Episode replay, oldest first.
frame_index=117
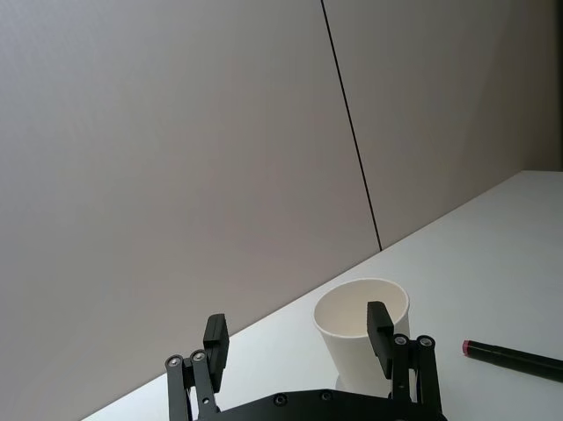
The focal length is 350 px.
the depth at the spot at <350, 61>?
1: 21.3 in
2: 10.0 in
1: 21.3 in
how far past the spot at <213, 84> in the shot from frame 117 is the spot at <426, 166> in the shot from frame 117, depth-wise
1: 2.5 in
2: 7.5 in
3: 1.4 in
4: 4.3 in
2: 7.5 in
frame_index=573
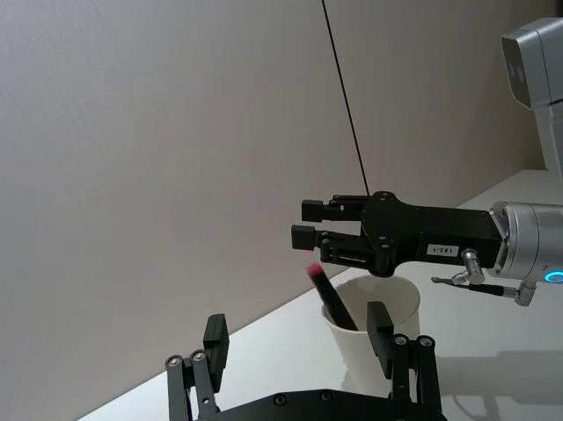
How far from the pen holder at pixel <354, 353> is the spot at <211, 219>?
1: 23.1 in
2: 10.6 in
2: 10.6 in
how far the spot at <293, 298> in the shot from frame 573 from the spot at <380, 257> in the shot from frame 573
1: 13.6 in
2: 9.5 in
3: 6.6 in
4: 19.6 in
1: 13.6 in
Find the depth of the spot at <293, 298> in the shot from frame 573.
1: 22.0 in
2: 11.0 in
1: 22.0 in
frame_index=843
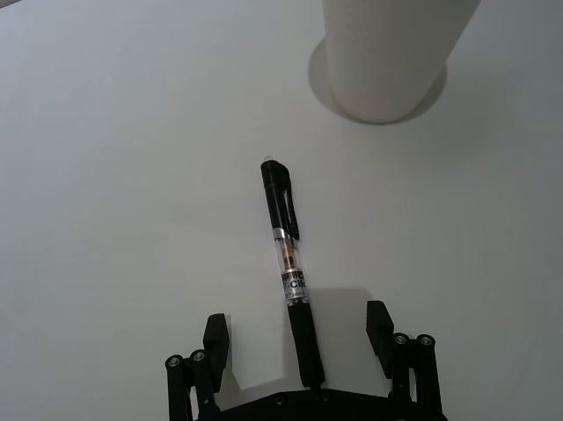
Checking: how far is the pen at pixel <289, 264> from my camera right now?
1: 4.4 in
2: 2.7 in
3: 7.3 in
3: 7.3 in
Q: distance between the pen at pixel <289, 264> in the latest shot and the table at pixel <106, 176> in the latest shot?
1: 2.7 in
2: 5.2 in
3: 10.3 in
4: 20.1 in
2: 5.2 in
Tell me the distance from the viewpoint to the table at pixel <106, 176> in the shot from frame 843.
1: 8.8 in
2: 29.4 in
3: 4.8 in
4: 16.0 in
1: 8.8 in
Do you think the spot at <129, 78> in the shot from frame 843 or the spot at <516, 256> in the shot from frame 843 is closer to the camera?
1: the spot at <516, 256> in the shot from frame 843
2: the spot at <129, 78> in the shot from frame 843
1: the spot at <516, 256> in the shot from frame 843
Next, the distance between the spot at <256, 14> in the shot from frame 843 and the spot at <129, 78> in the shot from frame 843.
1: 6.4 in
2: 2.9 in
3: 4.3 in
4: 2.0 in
3: 4.3 in
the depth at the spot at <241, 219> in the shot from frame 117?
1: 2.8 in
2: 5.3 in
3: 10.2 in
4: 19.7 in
4: 19.7 in
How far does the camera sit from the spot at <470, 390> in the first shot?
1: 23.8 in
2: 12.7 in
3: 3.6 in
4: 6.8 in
2: 12.7 in
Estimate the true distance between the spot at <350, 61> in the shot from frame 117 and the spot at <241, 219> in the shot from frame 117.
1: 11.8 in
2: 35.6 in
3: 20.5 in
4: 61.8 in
1: 11.8 in
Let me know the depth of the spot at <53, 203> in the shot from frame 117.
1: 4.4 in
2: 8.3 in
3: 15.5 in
3: 15.5 in
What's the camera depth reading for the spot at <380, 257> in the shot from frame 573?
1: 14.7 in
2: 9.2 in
2: 9.2 in
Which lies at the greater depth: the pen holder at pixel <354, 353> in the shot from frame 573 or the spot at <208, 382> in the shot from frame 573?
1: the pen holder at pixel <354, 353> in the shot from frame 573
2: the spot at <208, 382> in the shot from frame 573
1: the pen holder at pixel <354, 353> in the shot from frame 573
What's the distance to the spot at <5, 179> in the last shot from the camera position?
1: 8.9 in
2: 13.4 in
1: 8.9 in
